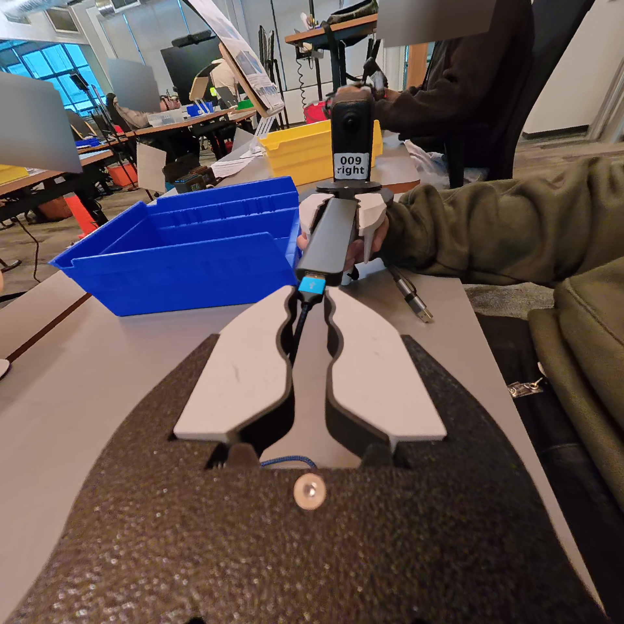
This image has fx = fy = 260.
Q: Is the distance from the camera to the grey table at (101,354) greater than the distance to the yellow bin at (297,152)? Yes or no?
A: no
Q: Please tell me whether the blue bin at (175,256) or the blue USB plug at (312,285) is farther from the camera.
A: the blue bin
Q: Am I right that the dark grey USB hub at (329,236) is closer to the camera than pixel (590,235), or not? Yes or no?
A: yes
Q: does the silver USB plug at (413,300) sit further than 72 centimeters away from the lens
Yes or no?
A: no
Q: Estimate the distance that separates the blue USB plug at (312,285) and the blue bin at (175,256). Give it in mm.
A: 229 millimeters
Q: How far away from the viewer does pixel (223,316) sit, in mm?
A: 350 millimeters
